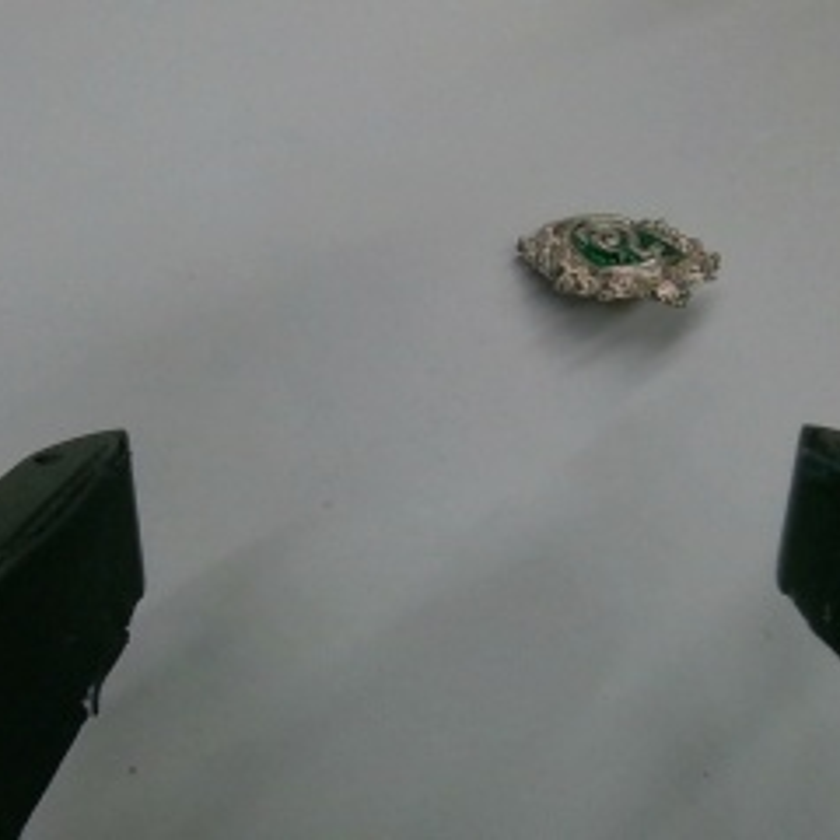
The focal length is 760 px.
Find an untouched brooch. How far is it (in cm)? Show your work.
Location: (610, 257)
Edges: (518, 249), (714, 267)
Size in the image = √((714 - 518)² + (267 - 249)²) = 197 px
True size ≈ 3.7 cm
Depth = focal length × true size / size in the image = 760 × 3.7 / 197 = 14.3 cm
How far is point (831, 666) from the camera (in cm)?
11.5
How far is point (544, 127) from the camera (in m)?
0.182
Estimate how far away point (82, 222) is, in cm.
16.0
